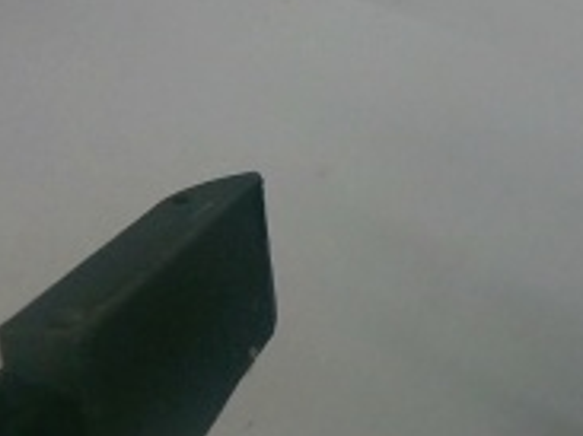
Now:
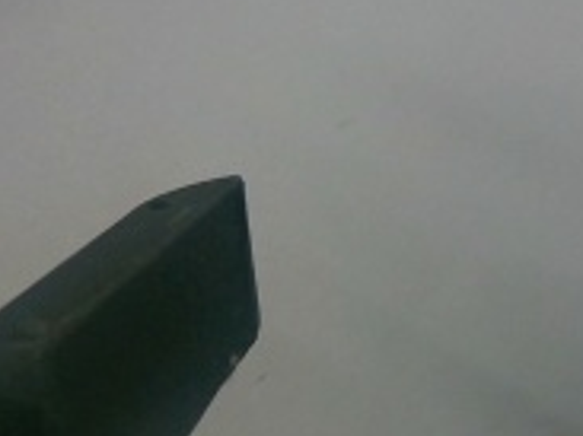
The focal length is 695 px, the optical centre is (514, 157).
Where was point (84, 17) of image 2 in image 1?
[62, 73]
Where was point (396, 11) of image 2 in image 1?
[370, 61]
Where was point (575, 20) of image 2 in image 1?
[541, 66]
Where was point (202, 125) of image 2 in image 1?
[183, 178]
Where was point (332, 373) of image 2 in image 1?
[319, 418]
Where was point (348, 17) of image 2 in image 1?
[324, 68]
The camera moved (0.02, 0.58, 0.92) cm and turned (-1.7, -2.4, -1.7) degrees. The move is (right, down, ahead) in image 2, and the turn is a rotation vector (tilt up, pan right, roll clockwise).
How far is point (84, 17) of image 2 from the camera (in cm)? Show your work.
Match in image 1: (62, 73)
Lens distortion: small
With the camera's turn undone = (62, 73) rotated by (1.7, 2.4, 1.7) degrees = (103, 42)
Disparity in y = 42 - 17 = 25 px
Pixels from centre = 42 - 157 = -115 px
Depth = (focal length · move down - pixels from centre · move ahead) / disparity = (695 · 0.58 - (-115) · 0.92) / 25 = (403.1 - (-105.8)) / 25 = 508.9 / 25 = 20.4 cm
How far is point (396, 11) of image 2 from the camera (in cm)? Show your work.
Match in image 1: (370, 61)
Lens distortion: small
With the camera's turn undone = (370, 61) rotated by (1.7, 2.4, 1.7) degrees = (403, 37)
Disparity in y = 37 - 11 = 26 px
Pixels from centre = 37 - 157 = -120 px
Depth = (focal length · move down - pixels from centre · move ahead) / disparity = (695 · 0.58 - (-120) · 0.92) / 26 = (403.1 - (-110.4)) / 26 = 513.5 / 26 = 19.8 cm
